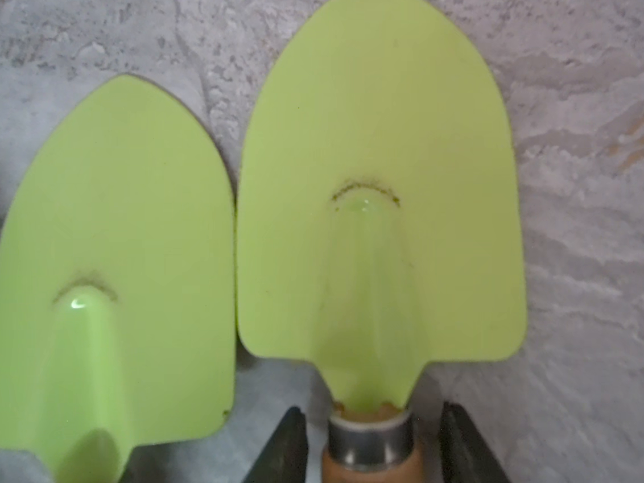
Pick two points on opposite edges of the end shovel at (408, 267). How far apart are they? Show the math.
Actual span ≈ 7.0 cm
Endpoints: (238, 273), (522, 264)
Apparent span = √((522 − 238)² + (273 − 264)²) = 284 px
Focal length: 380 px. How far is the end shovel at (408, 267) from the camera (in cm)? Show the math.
Depth = focal length × actual span ÷ apparent span = 380 × 7.0 ÷ 284 = 9.4 cm
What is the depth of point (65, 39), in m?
0.119
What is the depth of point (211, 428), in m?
0.095
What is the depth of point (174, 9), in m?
0.115
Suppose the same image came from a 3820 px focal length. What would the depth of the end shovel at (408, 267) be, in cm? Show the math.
Depth = focal length × actual span ÷ apparent span = 3820 × 7.0 ÷ 284 = 94.2 cm
